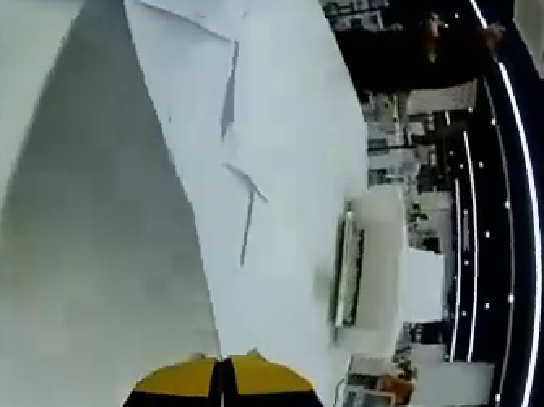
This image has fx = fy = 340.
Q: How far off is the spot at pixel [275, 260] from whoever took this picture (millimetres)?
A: 433
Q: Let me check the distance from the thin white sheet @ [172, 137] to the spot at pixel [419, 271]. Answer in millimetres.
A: 945
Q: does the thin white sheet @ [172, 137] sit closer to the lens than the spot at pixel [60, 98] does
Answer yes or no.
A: No
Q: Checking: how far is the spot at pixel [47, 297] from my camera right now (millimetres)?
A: 153
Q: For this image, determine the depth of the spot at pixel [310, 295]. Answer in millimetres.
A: 574
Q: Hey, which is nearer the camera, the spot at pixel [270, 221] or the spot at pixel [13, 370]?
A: spot at pixel [13, 370]
